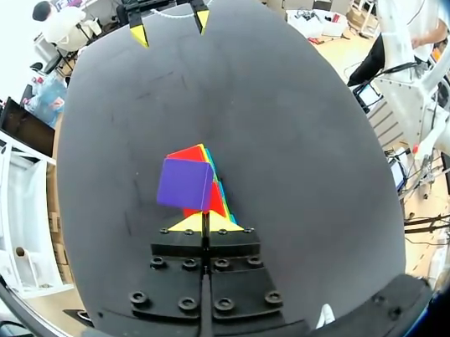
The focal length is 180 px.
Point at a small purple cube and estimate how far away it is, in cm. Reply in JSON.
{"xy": [186, 180], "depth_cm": 10.8}
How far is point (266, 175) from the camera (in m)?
0.245
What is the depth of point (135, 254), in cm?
22.2
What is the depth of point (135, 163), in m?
0.280
